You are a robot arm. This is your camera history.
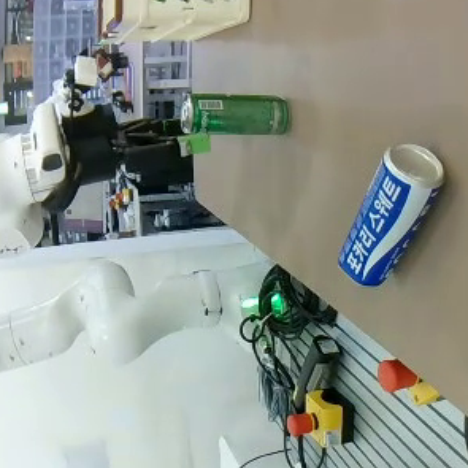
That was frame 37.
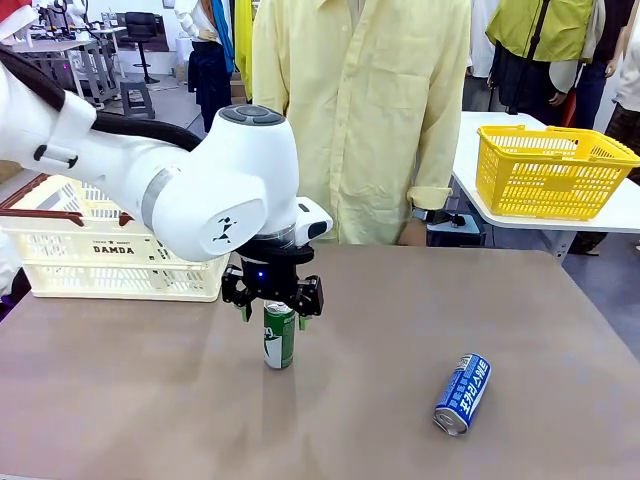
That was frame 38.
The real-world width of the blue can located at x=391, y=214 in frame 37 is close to 5.2 centimeters.
